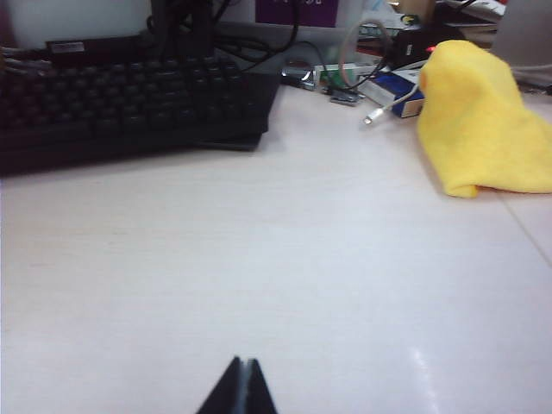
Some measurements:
1. Quick one: how much further out is point (116, 40) than the black keyboard at (121, 103) in cm?
12.6
2. camera to point (284, 314) distance pls
(in cm)
25.0
3. Tell me how far into the scene point (533, 177) sits, measured from the camera. (in cm)
36.5
4. Distance from the black keyboard at (121, 103) to point (247, 397) in cm?
35.9
5. How far does point (477, 152) lie from the point of view of this shot in cm?
35.7
6. Find the distance between point (477, 152) and point (284, 314). (in cm)
23.7
7. Estimate the camera's range to point (257, 65). (in cm)
56.4
8. Which of point (256, 18) and point (247, 397) is at the front, depth-wise?
point (247, 397)
